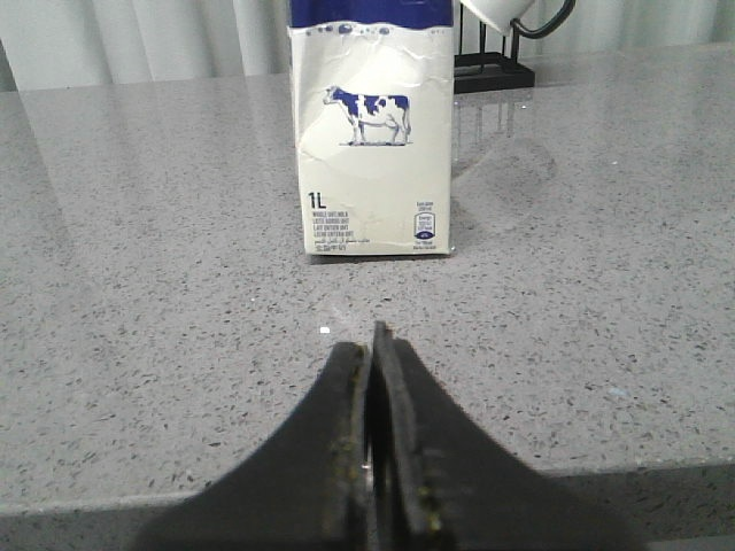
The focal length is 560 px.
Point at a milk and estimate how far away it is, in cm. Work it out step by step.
Location: (371, 60)
Endpoints: (294, 127), (450, 127)
Size in the image = 450 - 294 = 156 px
Real size: about 7.2 cm
Depth = focal length * real size / size in the image = 560 * 7.2 / 156 = 25.8 cm
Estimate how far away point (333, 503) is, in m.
0.062
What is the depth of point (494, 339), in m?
0.229
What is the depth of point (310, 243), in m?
0.284
